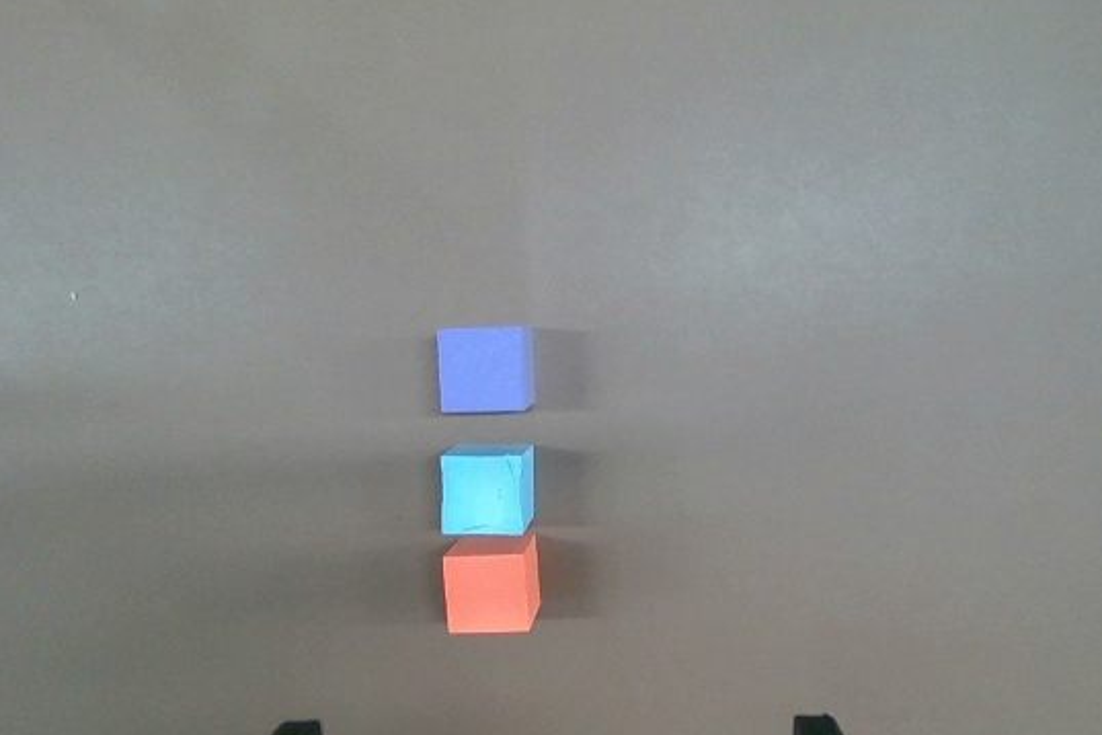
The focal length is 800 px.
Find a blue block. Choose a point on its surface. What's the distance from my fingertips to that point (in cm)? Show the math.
Where the fingertips would meet: pixel (560, 731), depth: about 16.4 cm
Blue block: pixel (487, 479), depth: about 57.7 cm
Ahead = object depth - fingertip depth = 57.7 - 16.4 = 41.3 cm
Right of the fingertips: about -8.0 cm
Down from the fingertips: about -3.3 cm
Distance = sqrt(ahead^2 + right^2 + down^2) = sqrt(41.3^2 + (-8.0)^2 + (-3.3)^2) = 42.2 cm
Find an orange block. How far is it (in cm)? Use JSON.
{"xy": [491, 571], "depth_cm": 59.0}
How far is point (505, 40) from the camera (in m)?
0.586
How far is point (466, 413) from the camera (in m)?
0.635
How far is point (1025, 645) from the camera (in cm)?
63.5
